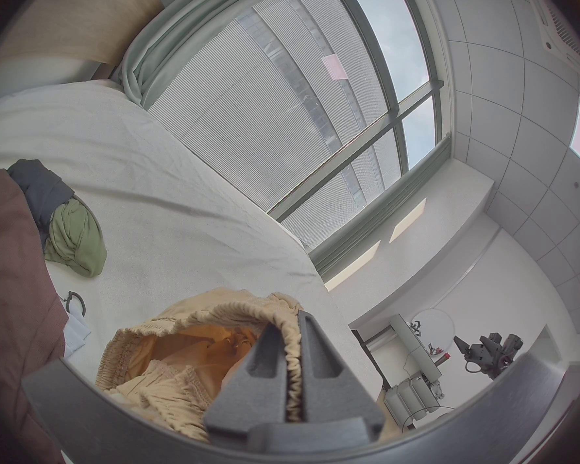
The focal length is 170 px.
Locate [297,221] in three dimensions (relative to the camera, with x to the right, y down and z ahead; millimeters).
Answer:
(69, -107, 1683)

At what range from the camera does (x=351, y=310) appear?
1892mm

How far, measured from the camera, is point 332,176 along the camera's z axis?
1.456 m

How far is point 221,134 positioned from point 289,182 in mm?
719

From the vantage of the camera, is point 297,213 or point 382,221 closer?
point 297,213

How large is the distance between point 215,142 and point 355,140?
1239 mm

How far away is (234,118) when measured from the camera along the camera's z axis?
3.230 ft

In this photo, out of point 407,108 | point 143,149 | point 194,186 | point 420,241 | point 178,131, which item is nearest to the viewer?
point 143,149

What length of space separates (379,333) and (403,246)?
1.303 meters

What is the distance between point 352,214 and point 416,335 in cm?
192.4

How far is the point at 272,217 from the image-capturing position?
5.217ft

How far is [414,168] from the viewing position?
5.788 ft

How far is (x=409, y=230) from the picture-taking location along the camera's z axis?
1.918 metres

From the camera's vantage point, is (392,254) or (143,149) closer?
(143,149)

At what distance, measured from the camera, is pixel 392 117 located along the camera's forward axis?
130.8 cm

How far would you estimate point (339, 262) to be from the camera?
2.228 m

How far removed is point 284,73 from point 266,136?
482mm

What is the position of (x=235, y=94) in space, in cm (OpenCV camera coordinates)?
(-35.4, -89.7, 87.8)

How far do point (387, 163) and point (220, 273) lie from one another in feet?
6.715

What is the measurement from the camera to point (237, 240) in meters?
0.678

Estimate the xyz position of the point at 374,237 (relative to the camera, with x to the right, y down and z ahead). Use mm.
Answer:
(1132, 85, 2129)

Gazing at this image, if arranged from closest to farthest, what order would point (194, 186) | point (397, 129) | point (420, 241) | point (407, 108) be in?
point (194, 186)
point (407, 108)
point (397, 129)
point (420, 241)

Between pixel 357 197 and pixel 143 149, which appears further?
pixel 357 197
